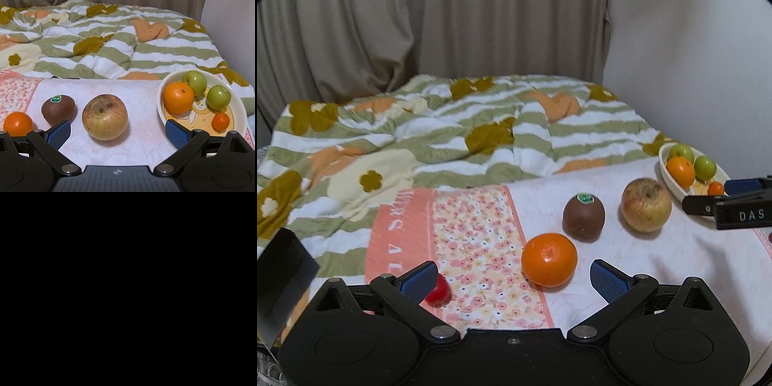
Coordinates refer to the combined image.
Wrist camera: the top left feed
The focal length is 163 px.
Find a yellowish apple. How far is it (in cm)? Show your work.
Pixel: (105, 117)
Endpoints: (94, 97), (116, 138)
Size in the image = sqrt((116 - 94)^2 + (138 - 97)^2) = 47 px
Physical size: about 7.2 cm
Depth = focal length * physical size / size in the image = 163 * 7.2 / 47 = 25.0 cm
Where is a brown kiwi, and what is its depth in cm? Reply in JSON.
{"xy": [58, 109], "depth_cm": 26.0}
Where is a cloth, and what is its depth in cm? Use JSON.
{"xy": [142, 136], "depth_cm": 26.7}
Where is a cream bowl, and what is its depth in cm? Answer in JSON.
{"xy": [241, 110], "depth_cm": 26.5}
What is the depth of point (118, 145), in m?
0.255
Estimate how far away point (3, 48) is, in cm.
70.4
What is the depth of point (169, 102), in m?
0.277
